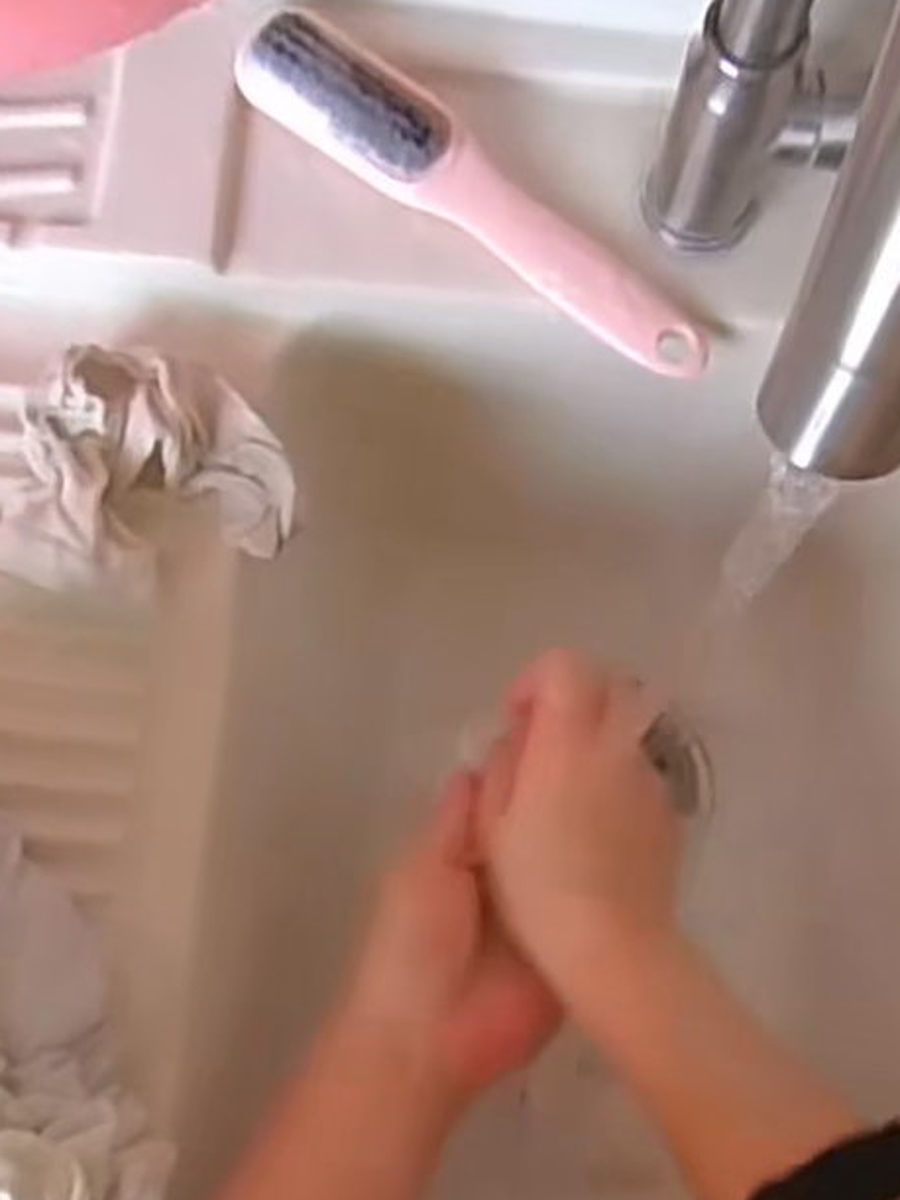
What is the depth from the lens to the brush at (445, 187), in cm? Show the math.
Edge pixels: (246, 39), (707, 349)
Physical size parallel to the image plane ≈ 18.8 cm
Size in the image = √((707 - 246)² + (349 - 39)²) = 556 px
Focal length ≈ 1330 px
Distance = focal length · physical size / size in the image = 1330 · 18.8 / 556 = 45.0 cm
